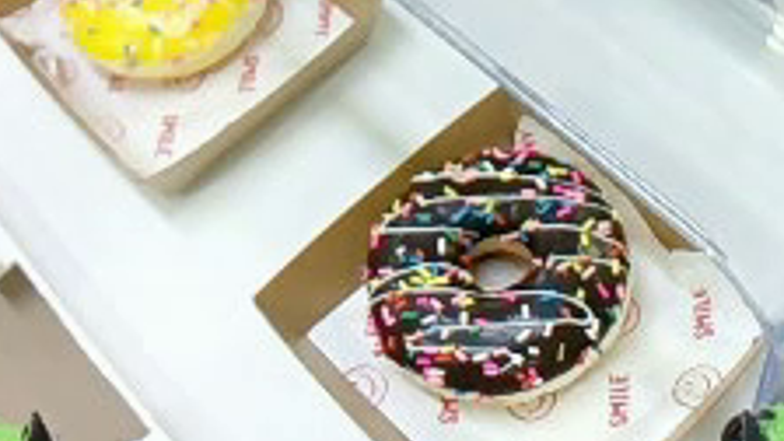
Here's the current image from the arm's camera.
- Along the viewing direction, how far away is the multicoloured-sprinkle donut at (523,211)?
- 431mm, roughly.
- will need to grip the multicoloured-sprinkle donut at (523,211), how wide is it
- Something like 88mm.
